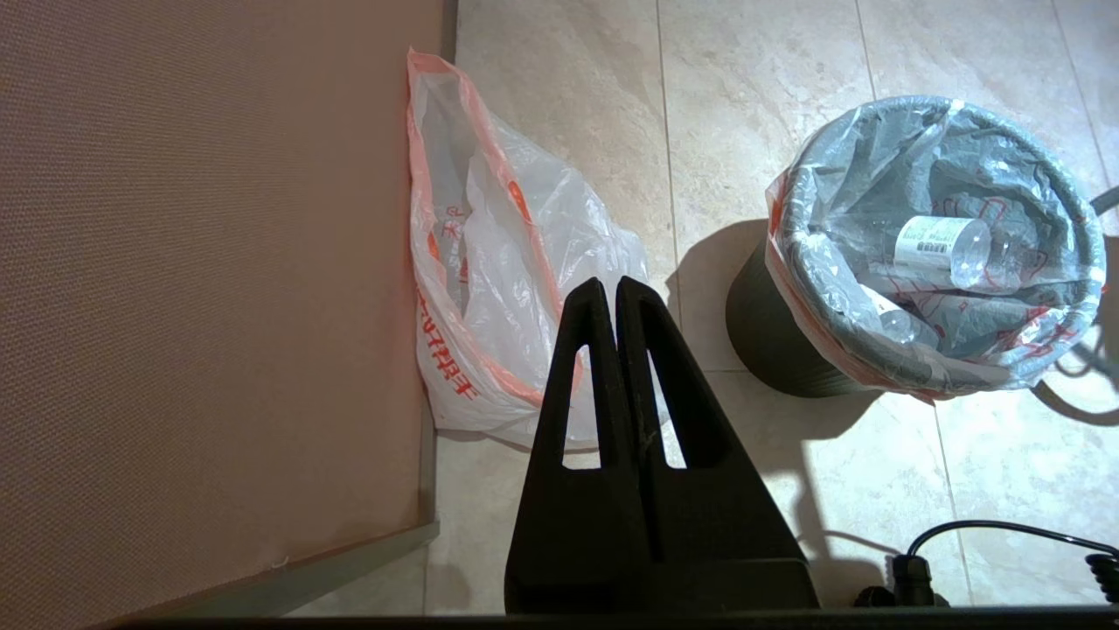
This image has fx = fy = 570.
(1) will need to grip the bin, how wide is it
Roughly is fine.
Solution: 0.26 metres.
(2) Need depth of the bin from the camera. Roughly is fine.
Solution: 0.60 metres.
